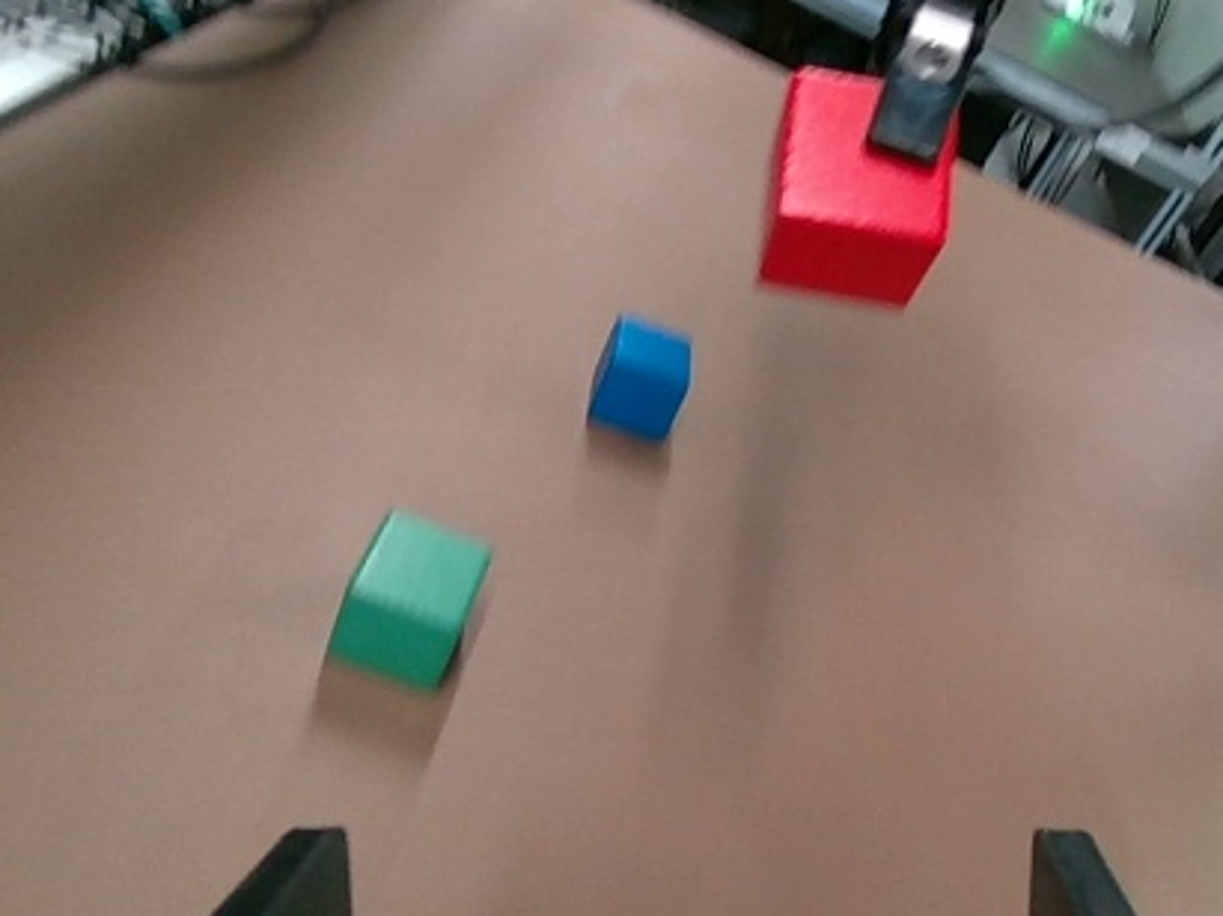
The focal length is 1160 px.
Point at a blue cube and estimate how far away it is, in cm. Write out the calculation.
Pixel: (644, 379)
Edge pixels: (621, 436), (663, 328)
Size in the image = √((663 - 621)² + (436 - 328)²) = 116 px
Physical size ≈ 7.1 cm
Depth = focal length · physical size / size in the image = 1160 · 7.1 / 116 = 71.0 cm
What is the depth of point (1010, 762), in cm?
63.6
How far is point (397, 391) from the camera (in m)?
0.649
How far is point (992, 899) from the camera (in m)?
0.556
